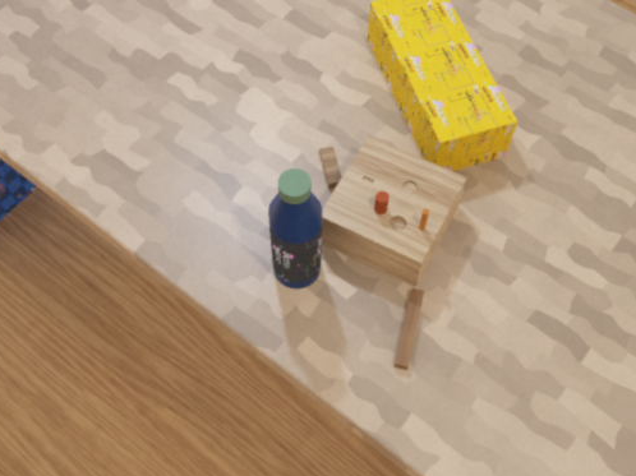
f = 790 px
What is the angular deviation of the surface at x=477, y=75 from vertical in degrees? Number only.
90
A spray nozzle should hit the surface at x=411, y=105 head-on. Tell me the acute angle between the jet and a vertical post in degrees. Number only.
90
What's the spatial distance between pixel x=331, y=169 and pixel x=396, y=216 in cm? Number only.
12
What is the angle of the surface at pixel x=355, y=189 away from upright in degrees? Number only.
90
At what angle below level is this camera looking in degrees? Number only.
61
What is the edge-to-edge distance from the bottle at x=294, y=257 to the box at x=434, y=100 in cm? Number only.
17
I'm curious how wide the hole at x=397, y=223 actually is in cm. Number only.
2
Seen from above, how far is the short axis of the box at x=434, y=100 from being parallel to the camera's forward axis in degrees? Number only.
72
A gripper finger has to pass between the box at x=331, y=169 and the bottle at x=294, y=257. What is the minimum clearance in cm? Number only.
8
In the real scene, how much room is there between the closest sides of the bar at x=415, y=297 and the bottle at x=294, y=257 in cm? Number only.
10
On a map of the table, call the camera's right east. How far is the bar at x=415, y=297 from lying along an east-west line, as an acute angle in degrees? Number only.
76
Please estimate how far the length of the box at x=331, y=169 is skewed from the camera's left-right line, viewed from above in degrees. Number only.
78
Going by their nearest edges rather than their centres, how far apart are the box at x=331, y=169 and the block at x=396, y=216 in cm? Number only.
1
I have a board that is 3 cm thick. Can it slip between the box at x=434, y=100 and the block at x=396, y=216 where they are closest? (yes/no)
no
